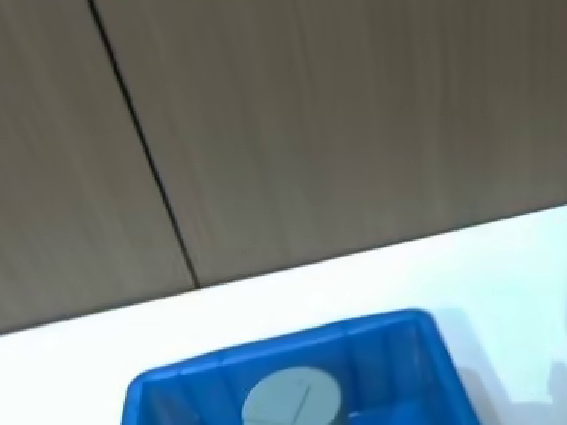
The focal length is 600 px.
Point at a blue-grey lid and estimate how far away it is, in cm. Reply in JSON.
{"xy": [294, 409], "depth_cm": 28.9}
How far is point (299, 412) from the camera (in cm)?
28.8
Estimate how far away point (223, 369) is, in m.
0.343
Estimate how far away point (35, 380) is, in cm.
46.0
